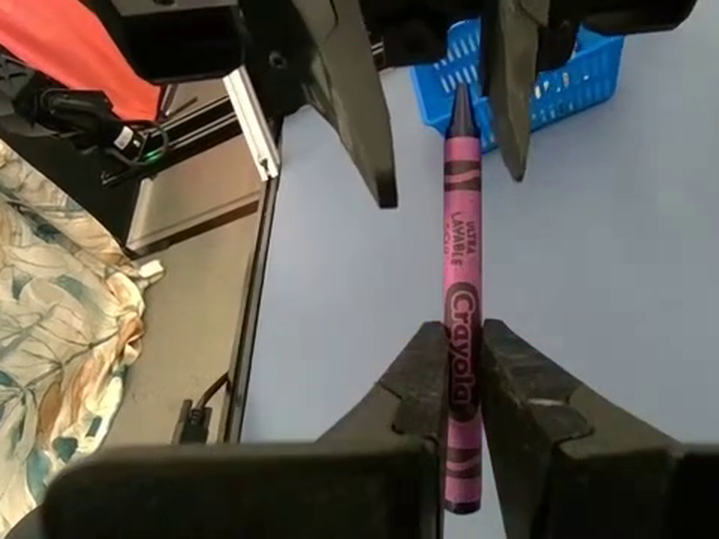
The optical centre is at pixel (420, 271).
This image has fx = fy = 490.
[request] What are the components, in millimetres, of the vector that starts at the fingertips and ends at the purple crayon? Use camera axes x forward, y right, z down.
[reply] (-6, -2, -27)
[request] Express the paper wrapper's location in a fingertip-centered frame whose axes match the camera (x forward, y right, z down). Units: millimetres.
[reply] (-7, -2, -4)
